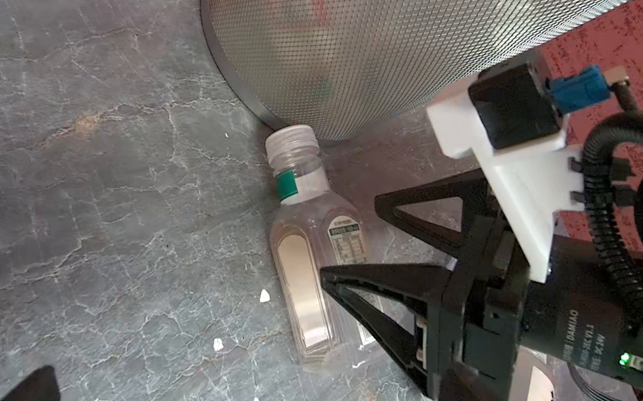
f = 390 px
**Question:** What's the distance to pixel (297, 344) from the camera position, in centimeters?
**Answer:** About 29.4 cm

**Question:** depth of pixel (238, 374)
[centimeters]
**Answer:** About 25.8 cm

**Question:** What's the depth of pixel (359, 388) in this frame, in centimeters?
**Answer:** About 32.5 cm

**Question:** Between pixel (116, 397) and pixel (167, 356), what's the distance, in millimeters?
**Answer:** About 34 mm

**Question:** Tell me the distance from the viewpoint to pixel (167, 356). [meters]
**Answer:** About 0.230 m

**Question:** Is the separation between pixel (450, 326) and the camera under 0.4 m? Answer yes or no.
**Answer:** Yes

